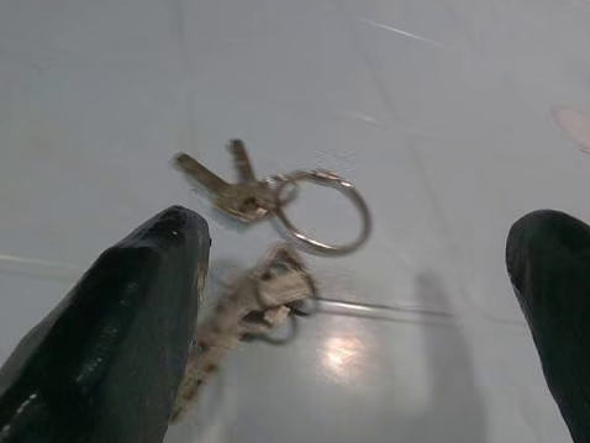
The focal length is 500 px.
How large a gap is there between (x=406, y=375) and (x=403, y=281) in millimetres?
38

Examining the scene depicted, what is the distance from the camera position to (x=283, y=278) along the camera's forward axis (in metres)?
0.173

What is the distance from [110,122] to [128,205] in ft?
0.137

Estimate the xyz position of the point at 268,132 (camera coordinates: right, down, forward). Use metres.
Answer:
(-0.012, -0.039, 0.221)

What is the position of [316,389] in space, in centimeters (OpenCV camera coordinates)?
(0.7, 5.1, 15.5)

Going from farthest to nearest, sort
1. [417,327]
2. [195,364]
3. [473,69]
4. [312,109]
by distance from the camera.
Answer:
[473,69], [312,109], [417,327], [195,364]

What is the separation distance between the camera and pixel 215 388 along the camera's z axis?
14.5 cm

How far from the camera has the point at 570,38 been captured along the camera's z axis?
0.461 meters

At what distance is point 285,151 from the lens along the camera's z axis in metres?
0.217

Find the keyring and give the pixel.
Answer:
(322, 210)

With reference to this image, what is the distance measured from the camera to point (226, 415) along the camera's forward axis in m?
0.142

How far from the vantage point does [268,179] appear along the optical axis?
7.96 inches

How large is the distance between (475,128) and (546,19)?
27.5cm

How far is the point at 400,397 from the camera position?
0.162m

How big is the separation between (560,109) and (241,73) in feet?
0.793

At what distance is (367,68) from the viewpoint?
0.950ft

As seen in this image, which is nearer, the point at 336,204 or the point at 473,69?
the point at 336,204

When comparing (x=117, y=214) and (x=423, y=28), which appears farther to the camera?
(x=423, y=28)
